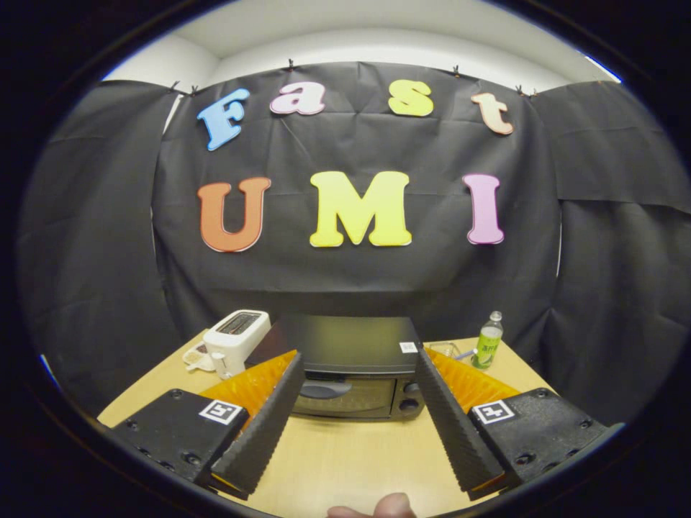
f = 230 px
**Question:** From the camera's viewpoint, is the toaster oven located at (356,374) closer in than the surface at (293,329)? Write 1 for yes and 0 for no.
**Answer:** 1

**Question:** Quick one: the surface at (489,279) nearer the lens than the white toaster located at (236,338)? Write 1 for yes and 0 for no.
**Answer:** 0

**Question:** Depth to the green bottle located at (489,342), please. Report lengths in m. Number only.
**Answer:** 0.436

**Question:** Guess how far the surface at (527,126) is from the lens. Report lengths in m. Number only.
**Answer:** 0.675

